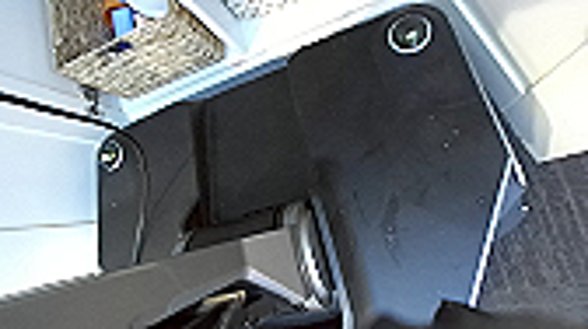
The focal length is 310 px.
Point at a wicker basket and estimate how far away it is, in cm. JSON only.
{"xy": [124, 64], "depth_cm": 65.0}
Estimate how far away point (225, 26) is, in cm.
63.1
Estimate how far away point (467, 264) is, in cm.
33.7
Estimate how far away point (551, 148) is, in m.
0.46
